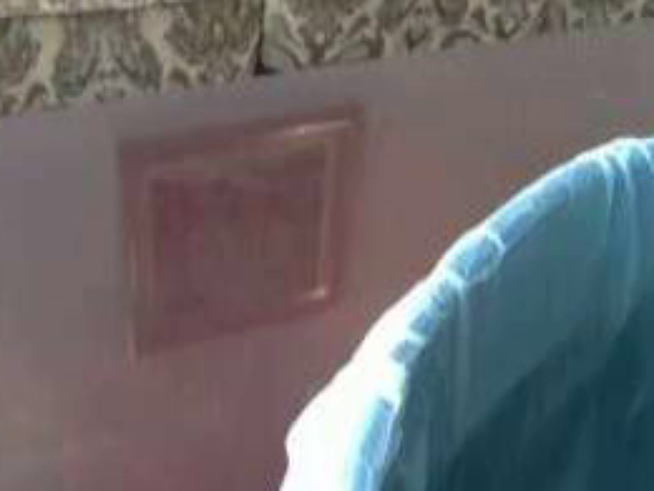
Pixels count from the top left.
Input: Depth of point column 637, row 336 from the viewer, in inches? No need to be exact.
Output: 10 inches
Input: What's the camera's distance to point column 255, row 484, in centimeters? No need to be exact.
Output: 61 centimeters
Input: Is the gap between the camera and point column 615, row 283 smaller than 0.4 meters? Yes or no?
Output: yes
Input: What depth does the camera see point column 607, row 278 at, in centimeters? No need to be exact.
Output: 23 centimeters
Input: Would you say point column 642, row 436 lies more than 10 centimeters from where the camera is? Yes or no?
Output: yes
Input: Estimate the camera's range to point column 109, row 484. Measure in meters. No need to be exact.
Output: 0.59 meters
